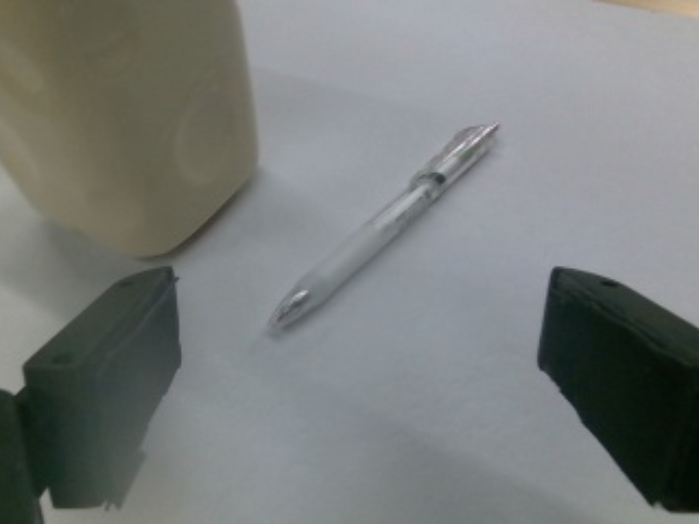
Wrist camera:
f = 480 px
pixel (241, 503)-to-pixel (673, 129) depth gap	11.3 cm
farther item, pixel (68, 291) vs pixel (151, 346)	pixel (68, 291)
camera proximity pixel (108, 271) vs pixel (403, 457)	pixel (403, 457)
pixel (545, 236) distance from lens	19.2 cm
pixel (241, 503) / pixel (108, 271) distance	10.2 cm
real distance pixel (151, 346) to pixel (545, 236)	15.8 cm
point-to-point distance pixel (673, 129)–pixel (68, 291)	28.1 cm
